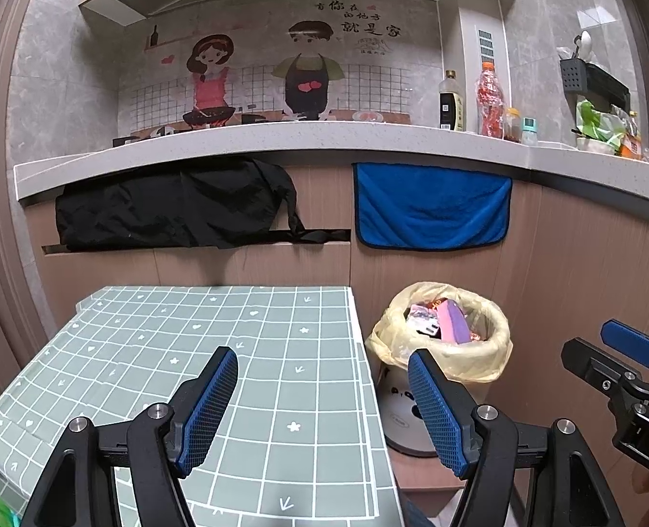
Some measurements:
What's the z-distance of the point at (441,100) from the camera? About 0.817 m
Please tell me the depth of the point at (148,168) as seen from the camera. About 0.529 m
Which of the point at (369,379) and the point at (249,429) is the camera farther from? The point at (369,379)
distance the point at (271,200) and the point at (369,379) About 0.369 m
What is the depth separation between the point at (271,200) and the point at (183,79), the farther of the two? About 0.382 m
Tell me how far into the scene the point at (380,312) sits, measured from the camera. About 0.663 m
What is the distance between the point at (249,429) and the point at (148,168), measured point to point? About 0.544 m
